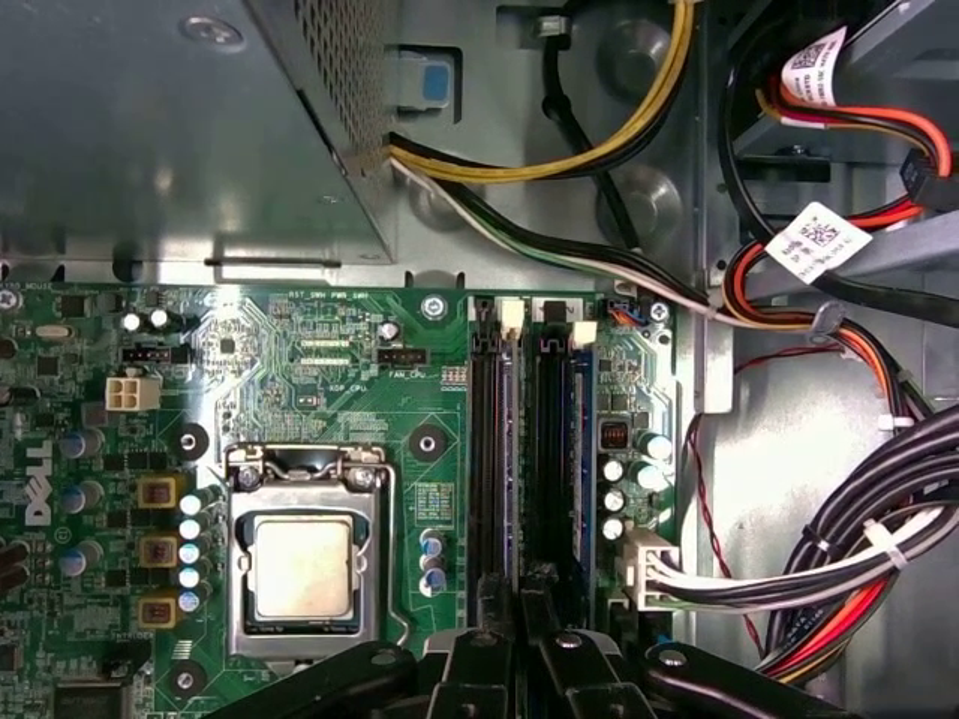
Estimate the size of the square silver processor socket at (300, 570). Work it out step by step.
Real size: about 3.3 cm
Edge pixels: (299, 516), (301, 621)
Size in the image = sqrt((301 - 299)^2 + (621 - 516)^2) = 105 px
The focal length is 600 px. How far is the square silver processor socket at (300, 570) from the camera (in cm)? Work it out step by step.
Depth = focal length * real size / size in the image = 600 * 3.3 / 105 = 18.9 cm
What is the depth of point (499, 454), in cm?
17.2
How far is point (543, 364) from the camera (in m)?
0.182
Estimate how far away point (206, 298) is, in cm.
18.6
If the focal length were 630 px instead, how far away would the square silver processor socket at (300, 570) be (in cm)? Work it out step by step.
Depth = focal length * real size / size in the image = 630 * 3.3 / 105 = 19.8 cm
